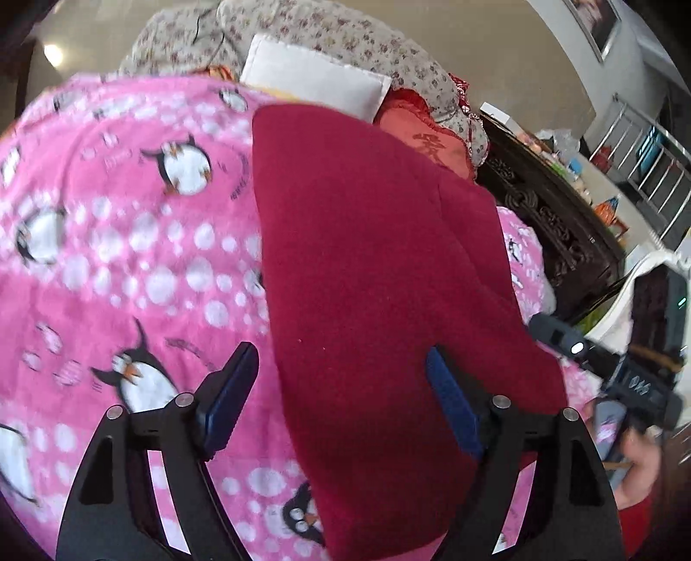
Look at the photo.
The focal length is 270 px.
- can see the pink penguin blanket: yes
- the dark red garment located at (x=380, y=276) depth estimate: 4.8 inches
